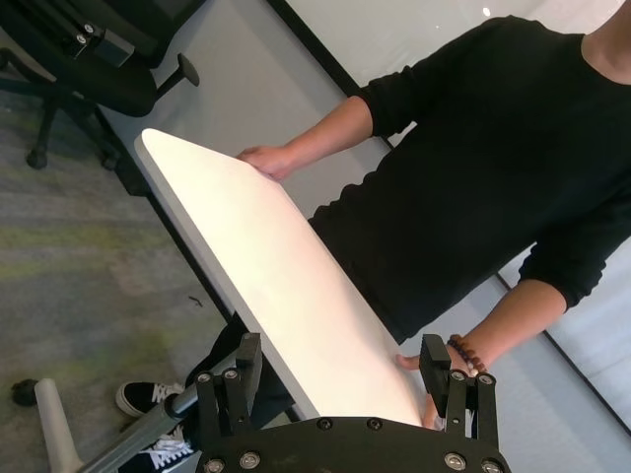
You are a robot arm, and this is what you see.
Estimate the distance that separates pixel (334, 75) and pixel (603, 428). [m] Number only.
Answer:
1.49
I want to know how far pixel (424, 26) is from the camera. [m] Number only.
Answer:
1.35
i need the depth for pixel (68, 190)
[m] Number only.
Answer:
1.49
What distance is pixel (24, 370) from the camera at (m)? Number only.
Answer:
0.97
